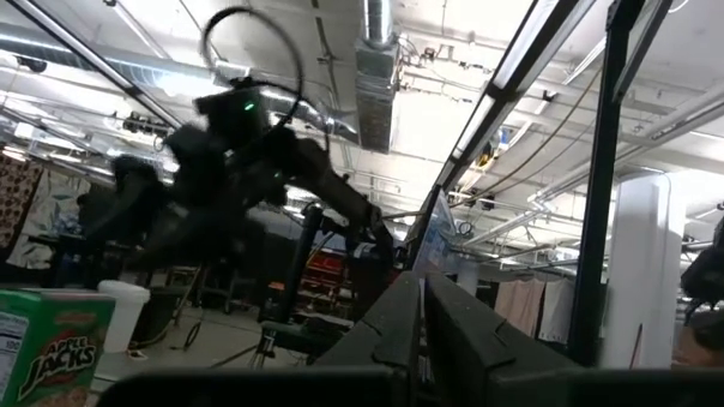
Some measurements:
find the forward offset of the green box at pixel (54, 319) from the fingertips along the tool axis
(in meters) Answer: Estimated 0.164 m.
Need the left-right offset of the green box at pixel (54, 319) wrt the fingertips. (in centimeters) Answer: For the green box at pixel (54, 319): 27.7 cm left.
